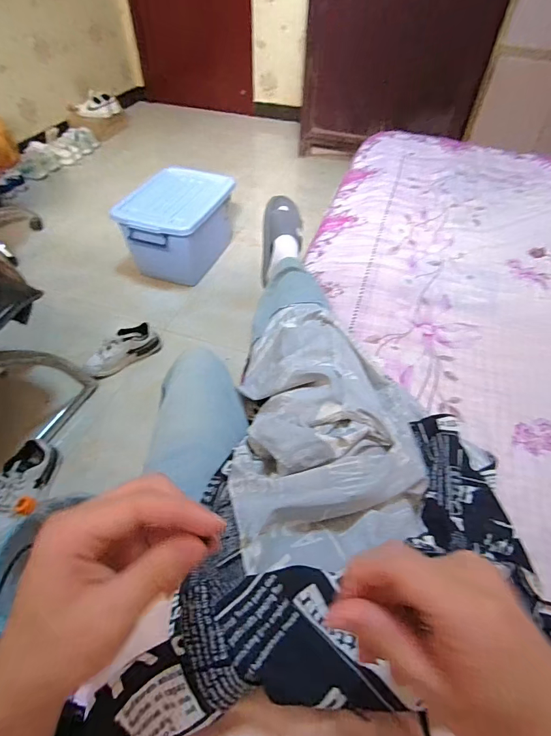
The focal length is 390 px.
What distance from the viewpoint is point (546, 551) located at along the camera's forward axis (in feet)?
1.851

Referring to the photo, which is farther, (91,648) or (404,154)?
(404,154)

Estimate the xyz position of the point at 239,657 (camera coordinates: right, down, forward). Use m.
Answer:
(-0.024, 0.193, 0.258)

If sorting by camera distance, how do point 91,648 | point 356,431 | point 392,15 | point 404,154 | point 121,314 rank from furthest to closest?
1. point 392,15
2. point 121,314
3. point 404,154
4. point 356,431
5. point 91,648

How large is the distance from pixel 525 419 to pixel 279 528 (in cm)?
55.9

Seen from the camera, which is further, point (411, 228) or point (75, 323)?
point (75, 323)

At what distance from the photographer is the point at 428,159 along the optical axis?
1390 millimetres

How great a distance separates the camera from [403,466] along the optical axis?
0.503 metres

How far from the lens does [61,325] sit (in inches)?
59.79

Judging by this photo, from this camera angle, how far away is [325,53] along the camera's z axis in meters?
2.083

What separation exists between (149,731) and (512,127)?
2720 millimetres

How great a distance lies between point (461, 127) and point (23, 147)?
2450 millimetres

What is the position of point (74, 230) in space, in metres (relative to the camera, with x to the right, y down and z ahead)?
(-0.942, -0.645, 1.809)

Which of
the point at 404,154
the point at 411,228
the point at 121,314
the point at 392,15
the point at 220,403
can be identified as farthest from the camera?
the point at 392,15

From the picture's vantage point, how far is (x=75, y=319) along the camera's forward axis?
1540 mm

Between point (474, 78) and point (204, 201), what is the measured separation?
62.61 inches

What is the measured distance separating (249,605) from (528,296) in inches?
38.84

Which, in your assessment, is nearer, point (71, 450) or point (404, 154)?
point (71, 450)

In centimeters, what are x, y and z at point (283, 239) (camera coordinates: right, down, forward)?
(2.0, -34.9, 105.0)

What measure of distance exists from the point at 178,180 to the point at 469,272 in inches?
47.23

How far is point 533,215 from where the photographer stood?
119.4 centimetres

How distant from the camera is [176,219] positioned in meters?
1.470

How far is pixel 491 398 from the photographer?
0.738 metres
